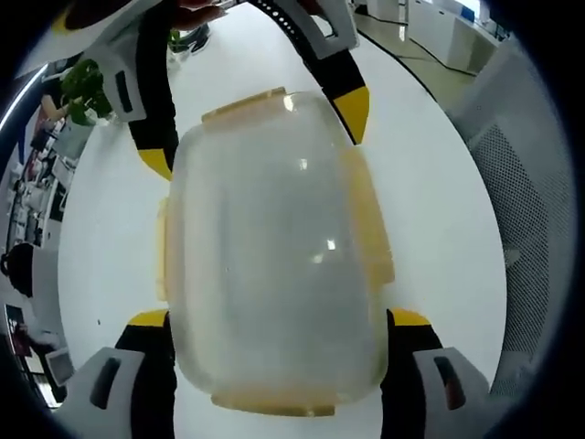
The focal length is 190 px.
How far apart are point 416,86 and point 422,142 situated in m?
0.111

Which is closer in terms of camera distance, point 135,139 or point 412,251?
point 135,139

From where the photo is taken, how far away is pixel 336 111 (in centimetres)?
8.7

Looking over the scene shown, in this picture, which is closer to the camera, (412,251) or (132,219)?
(412,251)

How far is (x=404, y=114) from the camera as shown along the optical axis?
0.532 ft

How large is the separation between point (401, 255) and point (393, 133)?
119 mm

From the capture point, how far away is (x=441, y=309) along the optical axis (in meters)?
0.110

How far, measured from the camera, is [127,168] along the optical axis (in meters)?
0.259

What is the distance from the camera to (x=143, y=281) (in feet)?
0.597

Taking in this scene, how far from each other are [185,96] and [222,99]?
0.393 feet

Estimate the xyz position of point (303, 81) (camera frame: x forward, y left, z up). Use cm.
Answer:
(20.6, -2.1, 18.5)

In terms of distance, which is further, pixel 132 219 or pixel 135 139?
pixel 132 219

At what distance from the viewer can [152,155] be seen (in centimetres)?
9.8

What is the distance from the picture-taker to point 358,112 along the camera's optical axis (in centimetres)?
8.7

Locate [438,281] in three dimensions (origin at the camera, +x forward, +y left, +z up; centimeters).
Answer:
(11.8, -12.3, -4.8)

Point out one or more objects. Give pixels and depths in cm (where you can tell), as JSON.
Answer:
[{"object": "food container", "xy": [274, 256]}, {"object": "white table", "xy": [439, 210], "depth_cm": 13.1}]

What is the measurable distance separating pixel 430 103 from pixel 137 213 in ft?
1.377

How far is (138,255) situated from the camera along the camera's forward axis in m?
0.194
